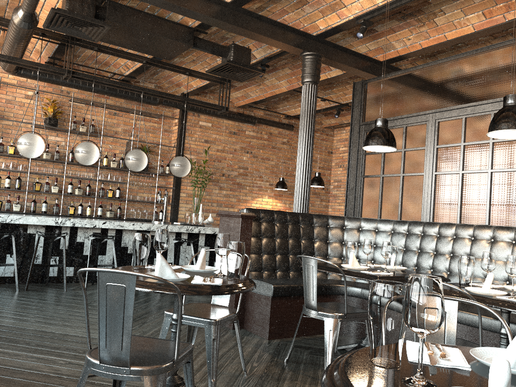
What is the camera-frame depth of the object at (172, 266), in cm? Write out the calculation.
Opposite edges: (145, 267), (181, 267)
Physical size across the line of sight: about 22.2 cm
Size in the image = 181 - 145 = 36 px
Focal length: about 450 px
Depth = focal length * physical size / size in the image = 450 * 22.2 / 36 = 277.5 cm
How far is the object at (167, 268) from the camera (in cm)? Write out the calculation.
Opposite edges: (156, 260), (190, 276)
Physical size across the line of sight: about 19.3 cm
Size in the image = sqrt((190 - 156)^2 + (276 - 260)^2) = 38 px
Depth = focal length * physical size / size in the image = 450 * 19.3 / 38 = 228.6 cm
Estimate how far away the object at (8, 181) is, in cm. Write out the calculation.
Opposite edges: (9, 171), (7, 188)
Physical size across the line of sight: about 29.5 cm
Size in the image = sqrt((9 - 7)^2 + (188 - 171)^2) = 17 px
Depth = focal length * physical size / size in the image = 450 * 29.5 / 17 = 780.9 cm
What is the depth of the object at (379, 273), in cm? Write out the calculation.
Opposite edges: (360, 272), (393, 273)
Physical size across the line of sight: about 25.1 cm
Size in the image = sqrt((393 - 360)^2 + (273 - 272)^2) = 33 px
Depth = focal length * physical size / size in the image = 450 * 25.1 / 33 = 342.3 cm
